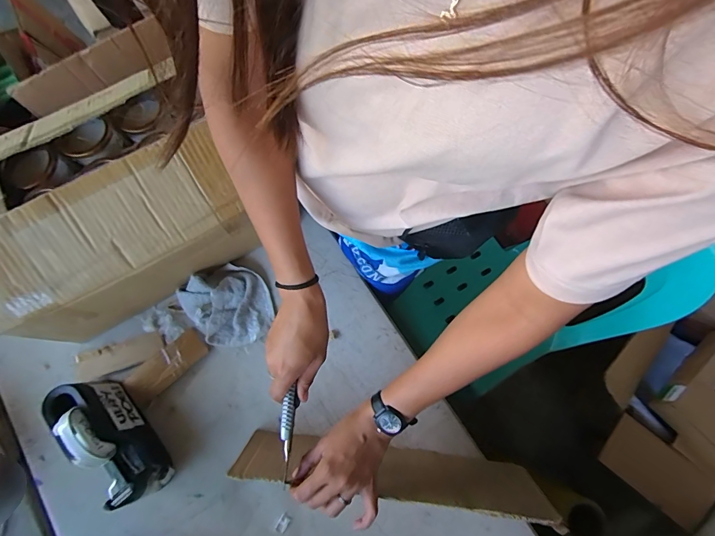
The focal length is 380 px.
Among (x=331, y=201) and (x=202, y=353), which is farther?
(x=202, y=353)

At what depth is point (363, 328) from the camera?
627mm

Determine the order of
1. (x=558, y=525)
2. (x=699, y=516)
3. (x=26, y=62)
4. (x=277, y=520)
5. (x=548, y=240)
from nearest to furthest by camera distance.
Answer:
1. (x=548, y=240)
2. (x=558, y=525)
3. (x=277, y=520)
4. (x=699, y=516)
5. (x=26, y=62)

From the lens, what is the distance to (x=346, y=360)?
2.025ft

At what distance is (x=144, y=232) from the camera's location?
49.4 cm

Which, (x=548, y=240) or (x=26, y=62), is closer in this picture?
(x=548, y=240)

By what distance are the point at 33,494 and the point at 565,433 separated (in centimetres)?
134.8

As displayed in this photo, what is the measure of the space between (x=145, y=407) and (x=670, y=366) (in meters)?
1.18

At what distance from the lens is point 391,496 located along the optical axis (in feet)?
1.53

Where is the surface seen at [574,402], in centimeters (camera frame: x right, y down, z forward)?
(71.4, 44.2, 123.5)

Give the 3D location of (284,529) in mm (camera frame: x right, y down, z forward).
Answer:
(-112, 403, 577)

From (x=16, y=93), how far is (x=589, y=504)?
1.56 metres

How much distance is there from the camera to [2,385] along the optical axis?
2.108 feet

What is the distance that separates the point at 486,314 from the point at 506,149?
0.21 metres

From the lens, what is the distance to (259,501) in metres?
0.58

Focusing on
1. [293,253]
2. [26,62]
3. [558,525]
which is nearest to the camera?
[293,253]

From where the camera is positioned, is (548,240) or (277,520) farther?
(277,520)

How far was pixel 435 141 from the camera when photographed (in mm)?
219

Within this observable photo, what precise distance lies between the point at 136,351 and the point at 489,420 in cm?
120.3

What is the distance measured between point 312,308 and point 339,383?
0.758 ft

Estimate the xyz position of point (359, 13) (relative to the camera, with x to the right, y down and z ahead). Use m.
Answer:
(0.001, -0.128, 0.188)

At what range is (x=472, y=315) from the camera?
0.39m

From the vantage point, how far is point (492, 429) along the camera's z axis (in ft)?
4.43
